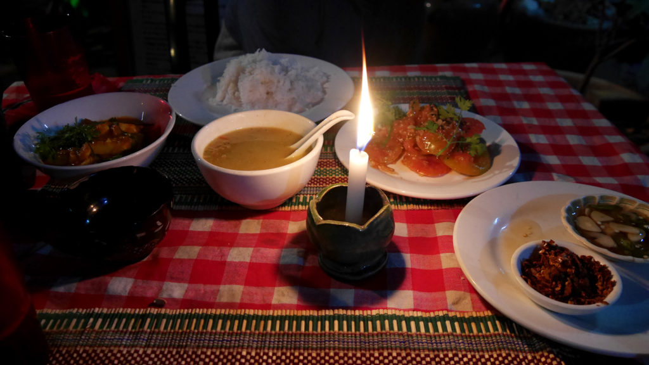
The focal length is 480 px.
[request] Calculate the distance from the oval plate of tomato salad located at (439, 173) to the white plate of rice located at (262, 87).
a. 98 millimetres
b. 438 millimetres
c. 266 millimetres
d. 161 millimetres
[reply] c
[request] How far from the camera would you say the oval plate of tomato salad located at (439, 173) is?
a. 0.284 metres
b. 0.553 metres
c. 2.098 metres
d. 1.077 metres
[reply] b
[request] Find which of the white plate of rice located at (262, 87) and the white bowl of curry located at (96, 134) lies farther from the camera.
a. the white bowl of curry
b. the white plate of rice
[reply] b
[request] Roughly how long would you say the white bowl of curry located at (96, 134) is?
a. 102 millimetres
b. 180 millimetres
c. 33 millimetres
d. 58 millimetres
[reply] b
